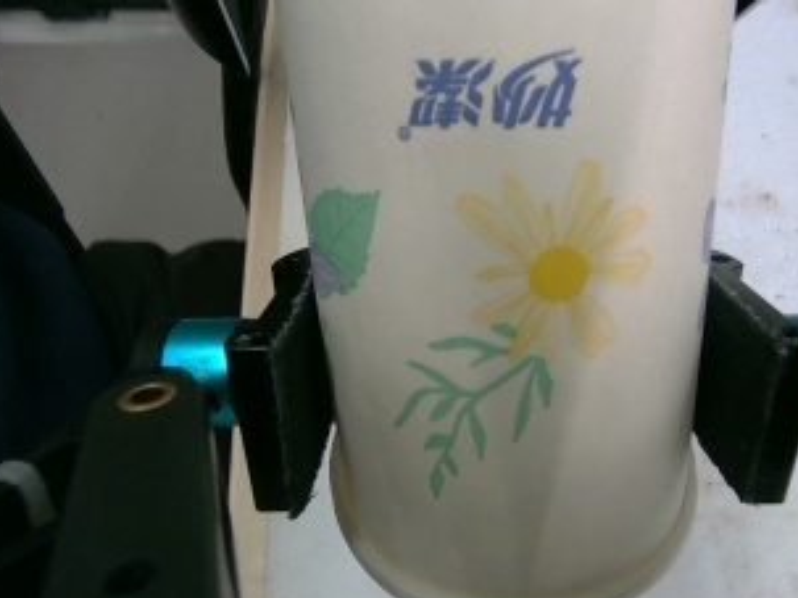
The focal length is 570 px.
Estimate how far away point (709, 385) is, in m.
0.091
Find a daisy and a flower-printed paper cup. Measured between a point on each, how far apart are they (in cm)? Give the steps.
Daisy: pixel (564, 251), depth ~ 6.9 cm
Flower-printed paper cup: pixel (506, 122), depth ~ 6.4 cm
Offset in the image plane ~ 1.6 cm
Depth offset = 6.9 - 6.4 = 0.5 cm
Distance = sqrt(offset in the image plane**2 + depth offset**2) = sqrt(1.6**2 + 0.5**2) = 1.7 cm
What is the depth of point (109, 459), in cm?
6.0
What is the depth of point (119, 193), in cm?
100.8
